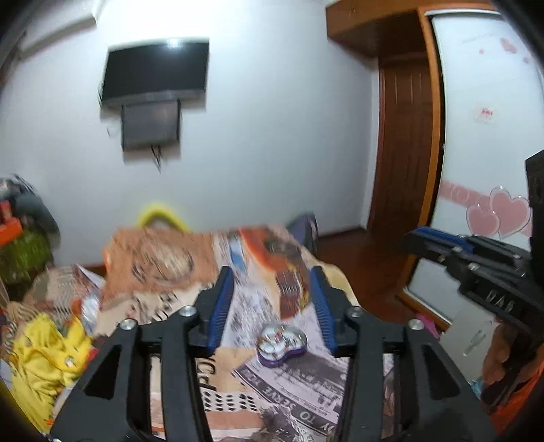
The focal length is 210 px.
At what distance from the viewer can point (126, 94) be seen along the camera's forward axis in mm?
880

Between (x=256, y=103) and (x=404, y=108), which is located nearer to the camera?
(x=256, y=103)

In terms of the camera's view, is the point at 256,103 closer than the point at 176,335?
No

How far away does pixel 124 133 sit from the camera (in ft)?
3.177

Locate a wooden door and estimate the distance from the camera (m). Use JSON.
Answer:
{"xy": [405, 146], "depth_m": 1.592}

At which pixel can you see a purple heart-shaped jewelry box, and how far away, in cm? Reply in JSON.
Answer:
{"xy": [281, 345], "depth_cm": 35.1}

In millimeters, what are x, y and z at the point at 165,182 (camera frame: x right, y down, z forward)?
(-721, -248, 1263)

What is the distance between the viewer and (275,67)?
1287 millimetres

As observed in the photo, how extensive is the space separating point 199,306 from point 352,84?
7.174ft

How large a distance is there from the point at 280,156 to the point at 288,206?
16.70 inches

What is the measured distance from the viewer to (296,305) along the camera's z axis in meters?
0.500

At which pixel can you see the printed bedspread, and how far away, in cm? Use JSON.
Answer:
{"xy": [190, 272], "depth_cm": 61.6}

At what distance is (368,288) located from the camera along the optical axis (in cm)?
137.9

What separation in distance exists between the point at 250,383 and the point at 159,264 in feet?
1.512

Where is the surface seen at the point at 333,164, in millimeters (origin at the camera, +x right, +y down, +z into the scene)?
(552, -503, 1818)

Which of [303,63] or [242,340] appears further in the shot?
[303,63]

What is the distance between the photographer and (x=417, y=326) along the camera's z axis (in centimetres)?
6.4

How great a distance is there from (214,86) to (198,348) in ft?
4.945

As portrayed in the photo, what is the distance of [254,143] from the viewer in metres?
1.443

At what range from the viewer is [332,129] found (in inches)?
66.34
